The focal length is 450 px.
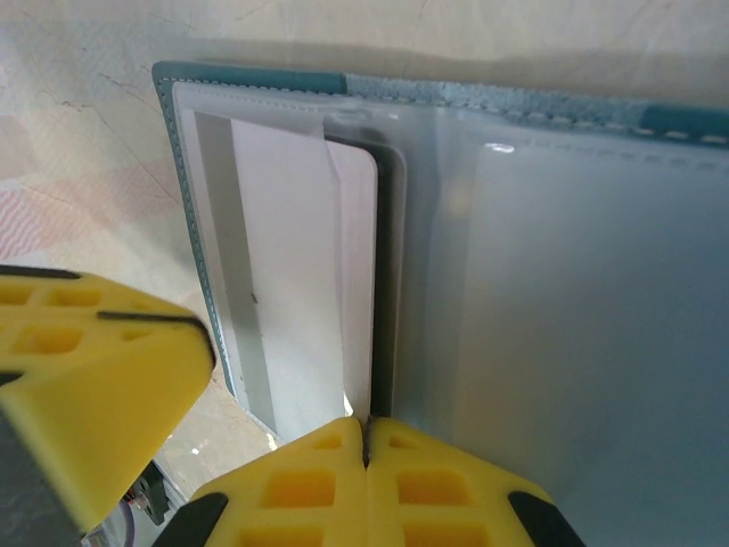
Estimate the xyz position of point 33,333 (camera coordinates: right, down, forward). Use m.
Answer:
(-0.064, 0.011, 0.087)

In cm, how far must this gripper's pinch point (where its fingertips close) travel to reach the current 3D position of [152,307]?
5.8

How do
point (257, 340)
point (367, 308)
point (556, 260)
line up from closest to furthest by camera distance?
point (556, 260) < point (367, 308) < point (257, 340)

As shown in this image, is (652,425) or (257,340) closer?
(652,425)

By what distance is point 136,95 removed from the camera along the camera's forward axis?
0.124 meters

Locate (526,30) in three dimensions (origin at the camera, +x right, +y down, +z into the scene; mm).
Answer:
(21, -30, 55)

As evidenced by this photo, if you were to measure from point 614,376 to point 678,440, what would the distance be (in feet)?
0.038

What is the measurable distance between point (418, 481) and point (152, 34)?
0.115 metres

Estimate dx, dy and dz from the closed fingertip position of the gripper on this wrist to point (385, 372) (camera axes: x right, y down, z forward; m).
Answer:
(0.004, -0.015, 0.001)

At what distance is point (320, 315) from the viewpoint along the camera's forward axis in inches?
3.67

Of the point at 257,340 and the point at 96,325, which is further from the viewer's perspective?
the point at 257,340

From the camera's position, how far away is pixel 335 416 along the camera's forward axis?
103 mm

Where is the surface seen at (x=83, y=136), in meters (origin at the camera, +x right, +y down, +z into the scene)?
(-0.099, -0.050, 0.160)

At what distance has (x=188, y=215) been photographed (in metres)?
0.120

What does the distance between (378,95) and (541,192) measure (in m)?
0.031

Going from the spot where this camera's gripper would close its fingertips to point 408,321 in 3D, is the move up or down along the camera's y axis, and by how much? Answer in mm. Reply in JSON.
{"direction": "up", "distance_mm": 26}

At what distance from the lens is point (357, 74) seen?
74 millimetres

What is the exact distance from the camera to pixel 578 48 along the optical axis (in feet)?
0.172

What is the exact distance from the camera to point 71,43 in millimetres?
138

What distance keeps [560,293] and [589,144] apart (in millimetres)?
21

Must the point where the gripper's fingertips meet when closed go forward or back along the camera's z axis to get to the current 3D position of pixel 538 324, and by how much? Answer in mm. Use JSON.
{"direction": "back", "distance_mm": 25}

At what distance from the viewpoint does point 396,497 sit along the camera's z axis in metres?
0.062

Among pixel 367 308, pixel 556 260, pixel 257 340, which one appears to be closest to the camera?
pixel 556 260

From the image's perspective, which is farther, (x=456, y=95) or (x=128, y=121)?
(x=128, y=121)

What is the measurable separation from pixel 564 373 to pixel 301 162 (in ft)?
0.185

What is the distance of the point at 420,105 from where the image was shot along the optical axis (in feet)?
0.221
